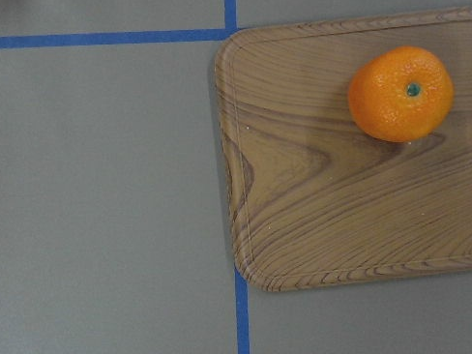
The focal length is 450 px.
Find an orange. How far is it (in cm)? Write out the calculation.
Position in the image: (399, 94)
Edges: (380, 55), (421, 137)
Apparent span = √((421 − 380)² + (137 − 55)²) = 92 px
Physical span ≈ 6.6 cm
Depth = focal length × physical span / apparent span = 450 × 6.6 / 92 = 32.3 cm
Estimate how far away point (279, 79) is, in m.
0.368
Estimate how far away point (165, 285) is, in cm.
37.5
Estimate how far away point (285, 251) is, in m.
0.364
